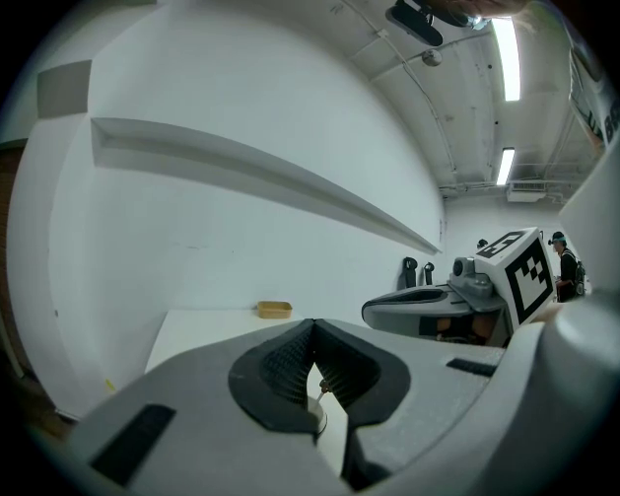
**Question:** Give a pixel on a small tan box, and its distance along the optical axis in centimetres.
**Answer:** column 273, row 310, 66.8 cm

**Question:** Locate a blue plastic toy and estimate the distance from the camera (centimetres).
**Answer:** Not found.

